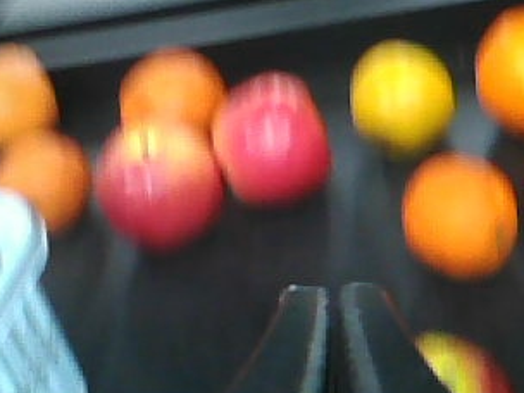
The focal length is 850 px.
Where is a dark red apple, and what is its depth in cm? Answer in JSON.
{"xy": [271, 145], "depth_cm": 62.8}
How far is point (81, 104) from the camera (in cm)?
86.9
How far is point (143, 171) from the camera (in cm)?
61.8
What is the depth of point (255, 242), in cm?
64.9
